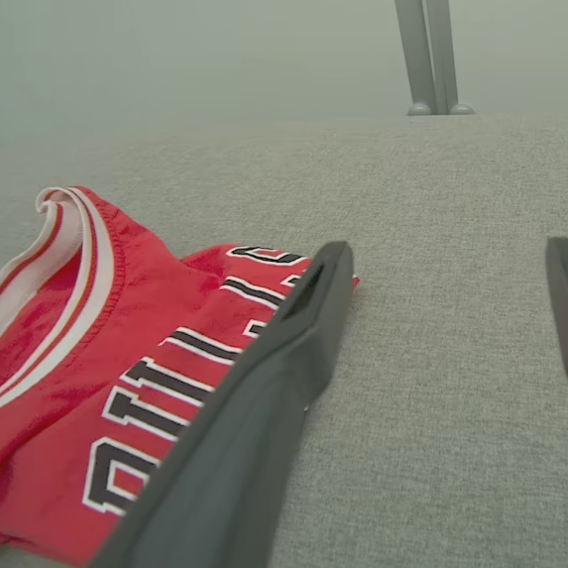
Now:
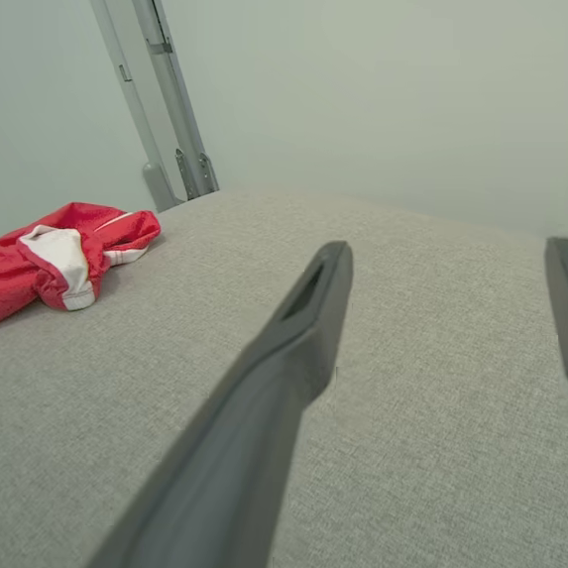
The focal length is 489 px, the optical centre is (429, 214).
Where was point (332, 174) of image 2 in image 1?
[126, 118]
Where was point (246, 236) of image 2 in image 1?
[9, 183]
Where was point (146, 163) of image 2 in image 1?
out of view
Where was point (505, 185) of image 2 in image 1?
[303, 87]
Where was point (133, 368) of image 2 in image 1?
out of view
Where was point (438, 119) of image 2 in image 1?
[217, 32]
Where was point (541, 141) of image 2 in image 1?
[323, 33]
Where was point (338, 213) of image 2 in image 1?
[111, 139]
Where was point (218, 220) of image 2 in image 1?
out of view
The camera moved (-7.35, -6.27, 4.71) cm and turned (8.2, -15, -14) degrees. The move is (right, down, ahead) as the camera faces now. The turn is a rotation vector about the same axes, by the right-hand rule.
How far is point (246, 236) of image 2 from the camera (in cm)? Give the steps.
Match in image 1: (9, 183)
Lens distortion: too large to triangulate
Depth by eye ≈ 51.7 cm
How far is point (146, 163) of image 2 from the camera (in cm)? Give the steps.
Match in image 1: out of view, so can't triangulate
Depth by eye ≈ 111.7 cm
